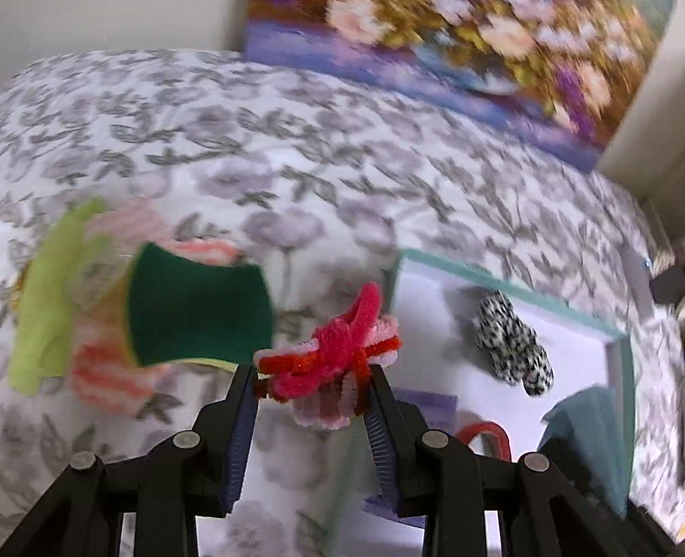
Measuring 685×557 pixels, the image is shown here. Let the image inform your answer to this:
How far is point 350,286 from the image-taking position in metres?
0.278

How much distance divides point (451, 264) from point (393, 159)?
0.139m

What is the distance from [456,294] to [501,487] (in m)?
0.239

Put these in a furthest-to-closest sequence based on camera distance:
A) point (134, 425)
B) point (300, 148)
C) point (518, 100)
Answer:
1. point (518, 100)
2. point (300, 148)
3. point (134, 425)

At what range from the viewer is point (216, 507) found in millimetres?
59

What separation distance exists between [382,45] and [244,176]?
0.909ft

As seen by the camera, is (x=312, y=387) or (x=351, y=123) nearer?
(x=312, y=387)

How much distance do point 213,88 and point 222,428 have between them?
434mm

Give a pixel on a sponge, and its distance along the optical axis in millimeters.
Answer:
(199,309), 189 millimeters

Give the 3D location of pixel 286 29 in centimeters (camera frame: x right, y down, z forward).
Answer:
(-6.8, -34.4, 38.5)

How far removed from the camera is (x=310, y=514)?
0.624 feet

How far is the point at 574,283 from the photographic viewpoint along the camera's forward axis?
343mm

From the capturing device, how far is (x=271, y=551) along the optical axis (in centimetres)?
17.2

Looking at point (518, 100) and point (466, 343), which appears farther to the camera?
point (518, 100)

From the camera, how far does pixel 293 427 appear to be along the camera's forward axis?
21.7 cm

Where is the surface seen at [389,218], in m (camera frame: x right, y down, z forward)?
(0.045, -0.056, 0.321)

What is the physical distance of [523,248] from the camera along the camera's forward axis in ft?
1.133

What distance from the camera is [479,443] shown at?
0.233 meters
